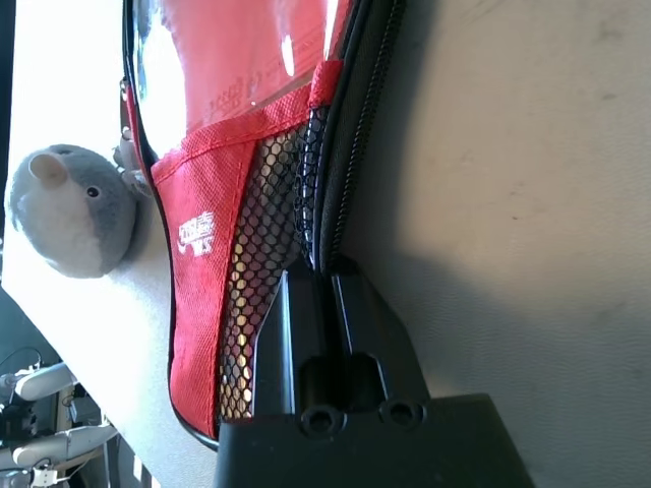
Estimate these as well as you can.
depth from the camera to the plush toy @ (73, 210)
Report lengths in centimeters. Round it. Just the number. 25
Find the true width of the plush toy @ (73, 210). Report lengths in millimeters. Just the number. 86
